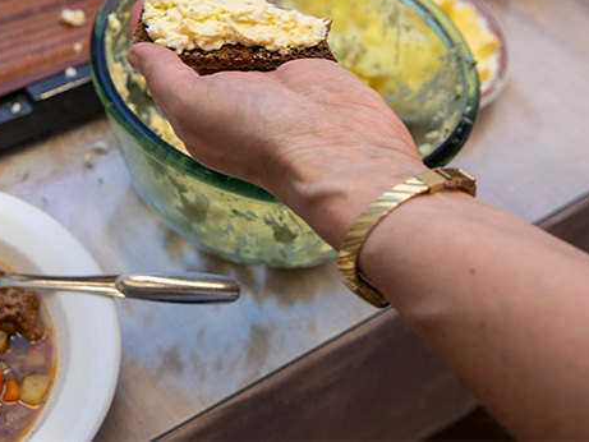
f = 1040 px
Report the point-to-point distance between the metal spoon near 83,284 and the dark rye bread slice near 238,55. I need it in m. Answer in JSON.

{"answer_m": 0.135}

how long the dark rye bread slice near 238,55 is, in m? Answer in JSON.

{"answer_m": 0.100}

